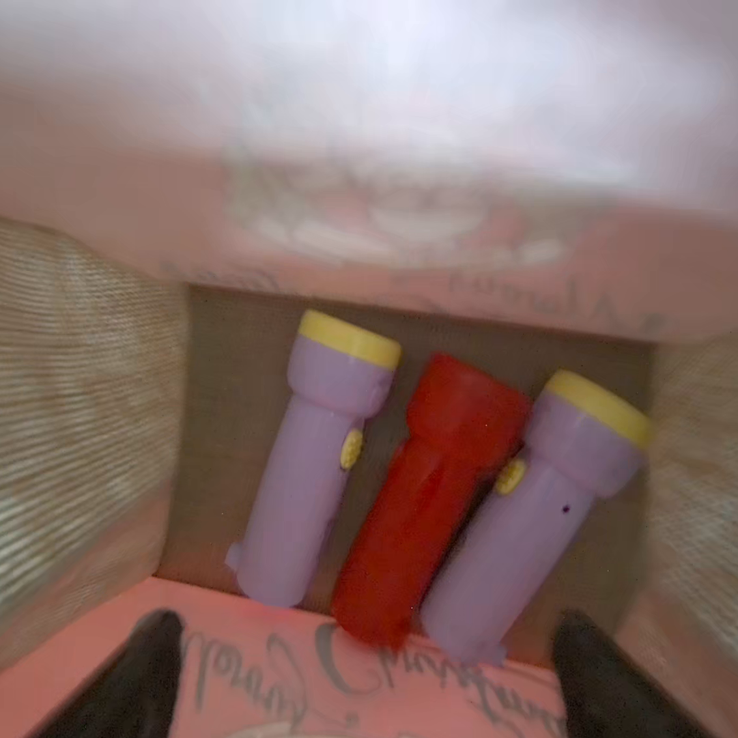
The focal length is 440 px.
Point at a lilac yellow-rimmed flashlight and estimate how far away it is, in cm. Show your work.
Pixel: (344, 359)
Edges: (263, 601), (355, 325)
Size in the image = √((355 − 263)² + (601 − 325)²) = 291 px
Physical size ≈ 12.1 cm
Depth = focal length × physical size / size in the image = 440 × 12.1 / 291 = 18.3 cm
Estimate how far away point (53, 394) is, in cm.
13.0
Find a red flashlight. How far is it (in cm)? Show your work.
Pixel: (466, 413)
Edges: (360, 639), (486, 374)
Size in the image = √((486 − 360)² + (639 − 374)²) = 293 px
Physical size ≈ 11.7 cm
Depth = focal length × physical size / size in the image = 440 × 11.7 / 293 = 17.6 cm
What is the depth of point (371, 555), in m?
0.19
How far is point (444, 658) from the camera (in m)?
0.19
